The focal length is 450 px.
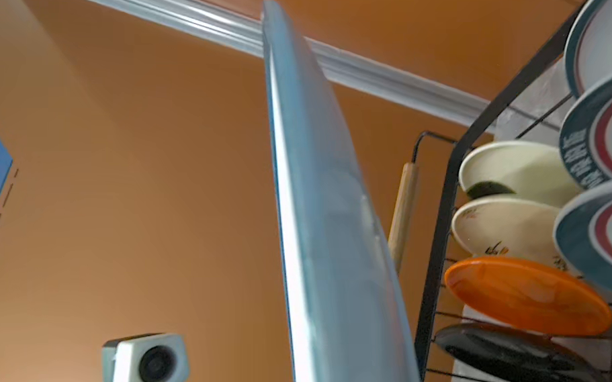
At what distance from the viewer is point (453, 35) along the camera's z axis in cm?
67.8

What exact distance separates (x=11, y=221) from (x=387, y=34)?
637 mm

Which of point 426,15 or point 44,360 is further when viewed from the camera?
point 44,360

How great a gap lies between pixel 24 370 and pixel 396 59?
732 mm

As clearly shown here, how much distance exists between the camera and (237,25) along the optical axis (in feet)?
2.790

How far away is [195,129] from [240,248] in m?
0.205

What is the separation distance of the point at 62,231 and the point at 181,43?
0.342 metres

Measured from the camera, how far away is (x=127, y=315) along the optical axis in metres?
0.800

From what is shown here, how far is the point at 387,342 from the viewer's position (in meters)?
0.076

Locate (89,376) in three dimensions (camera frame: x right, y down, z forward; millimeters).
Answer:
(-311, 264, 785)

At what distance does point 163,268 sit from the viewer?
2.663 ft

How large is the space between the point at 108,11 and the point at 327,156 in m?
0.891

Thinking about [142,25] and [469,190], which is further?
[142,25]

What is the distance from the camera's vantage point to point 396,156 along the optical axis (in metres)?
0.847

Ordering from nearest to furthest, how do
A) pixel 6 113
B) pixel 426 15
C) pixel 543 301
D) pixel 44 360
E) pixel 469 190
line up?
pixel 543 301, pixel 469 190, pixel 426 15, pixel 44 360, pixel 6 113

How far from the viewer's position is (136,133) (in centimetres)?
84.5

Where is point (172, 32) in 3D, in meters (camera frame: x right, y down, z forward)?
(-0.217, -0.257, 0.875)

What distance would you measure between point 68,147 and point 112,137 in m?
0.063

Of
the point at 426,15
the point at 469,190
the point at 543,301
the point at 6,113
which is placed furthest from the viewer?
the point at 6,113

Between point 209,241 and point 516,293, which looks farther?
point 209,241

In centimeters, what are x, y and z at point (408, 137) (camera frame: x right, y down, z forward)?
(19.9, -9.7, 85.4)

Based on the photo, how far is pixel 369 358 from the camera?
0.073m

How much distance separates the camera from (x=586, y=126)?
20.0 cm
